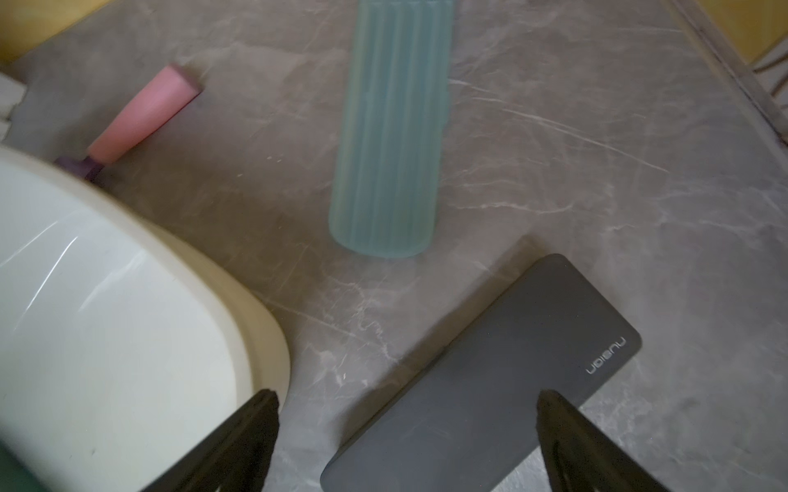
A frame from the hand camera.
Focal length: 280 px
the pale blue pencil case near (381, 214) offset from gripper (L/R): 0.7 inches left.
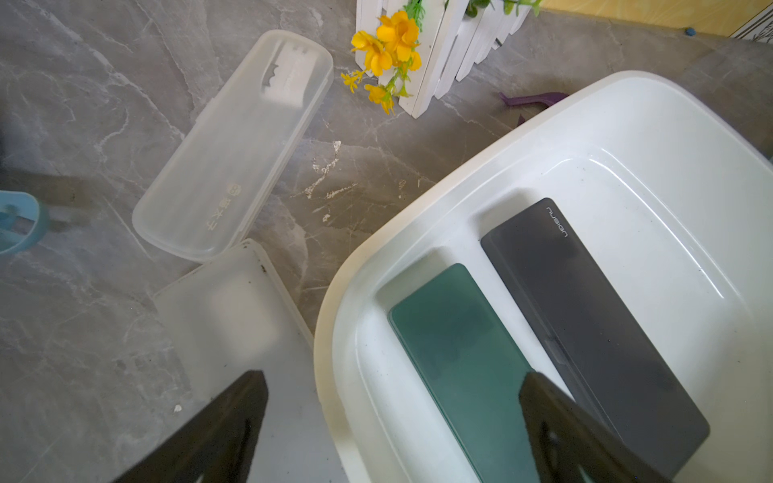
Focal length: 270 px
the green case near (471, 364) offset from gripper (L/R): 2.3 inches right.
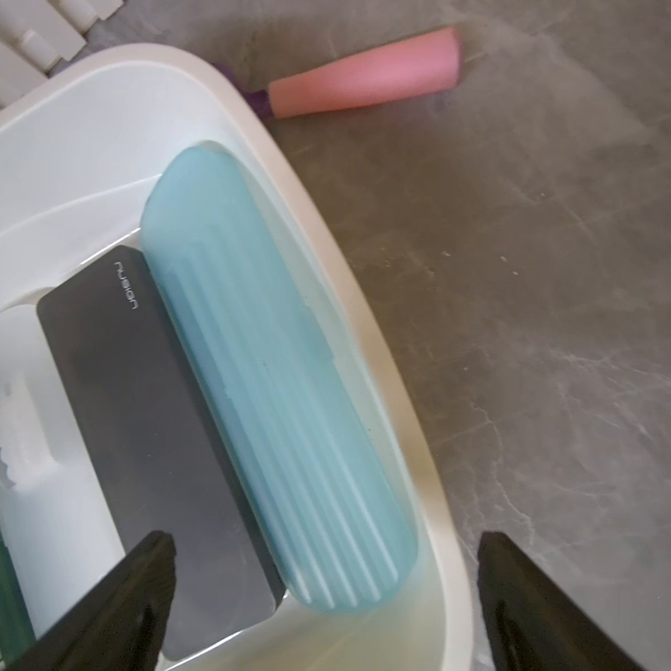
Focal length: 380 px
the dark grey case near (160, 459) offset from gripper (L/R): 3.4 inches left.
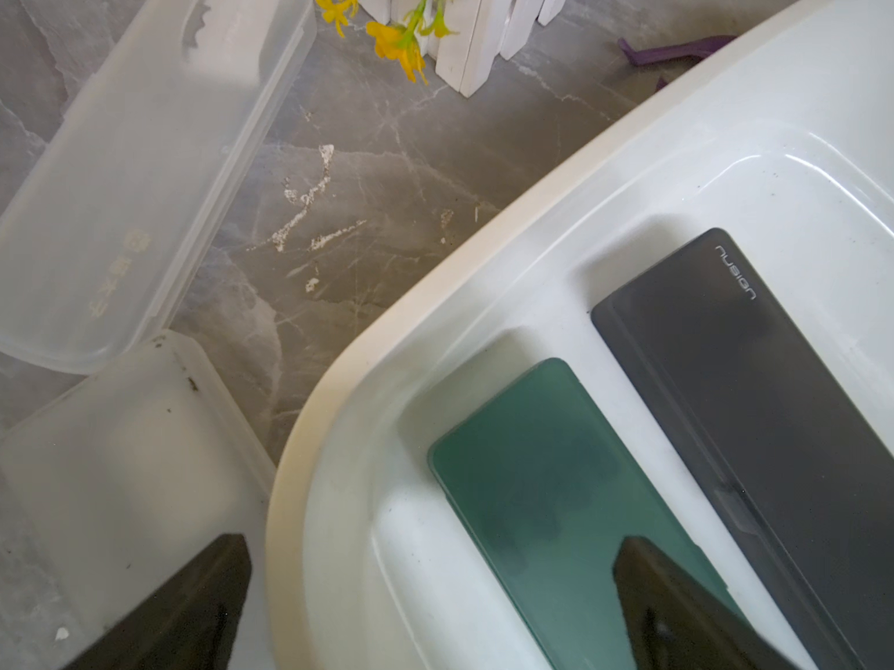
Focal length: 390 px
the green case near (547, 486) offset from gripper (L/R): 1.9 inches right.
